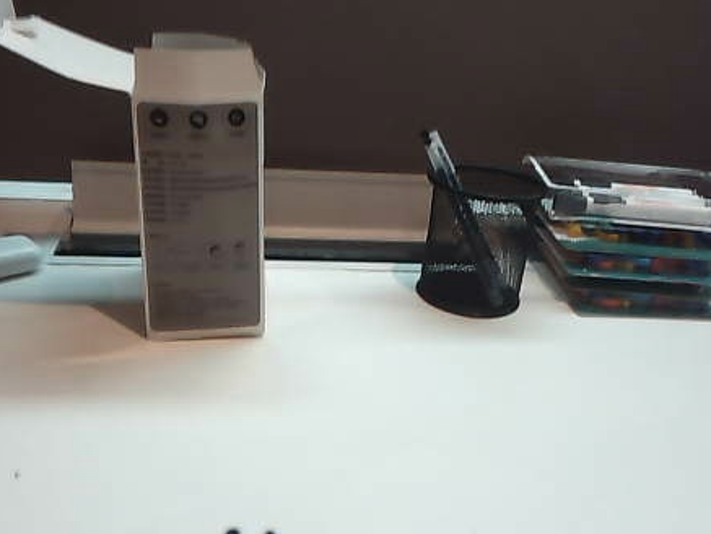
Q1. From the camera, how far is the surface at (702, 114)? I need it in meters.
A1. The camera is 0.782 m from the surface at (702, 114).

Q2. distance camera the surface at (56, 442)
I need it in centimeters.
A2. 38.5 cm or so.

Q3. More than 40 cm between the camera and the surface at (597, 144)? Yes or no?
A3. Yes

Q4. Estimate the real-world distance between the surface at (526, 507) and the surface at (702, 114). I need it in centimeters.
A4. About 56.1 cm apart.

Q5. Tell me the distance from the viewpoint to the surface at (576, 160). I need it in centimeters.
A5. Depth: 71.1 cm.

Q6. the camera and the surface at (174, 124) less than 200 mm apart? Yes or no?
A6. No

